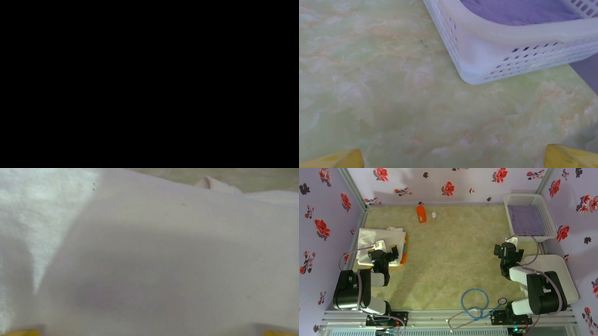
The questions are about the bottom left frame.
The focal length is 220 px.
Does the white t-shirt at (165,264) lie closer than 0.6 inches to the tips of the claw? no
